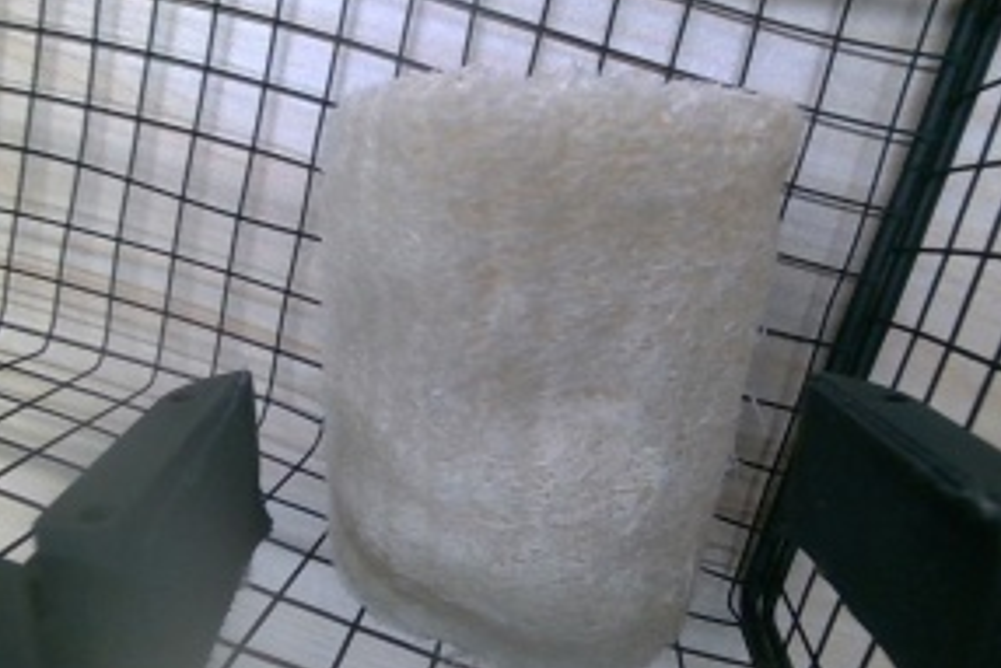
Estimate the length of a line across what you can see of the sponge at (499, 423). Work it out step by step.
Physical span ≈ 7.4 cm
Edge pixels: (451, 642), (577, 75)
Span in the image = sqrt((577 - 451)^2 + (642 - 75)^2) = 581 px
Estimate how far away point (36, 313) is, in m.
0.174
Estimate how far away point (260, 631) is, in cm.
17.9
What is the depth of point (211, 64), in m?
0.154
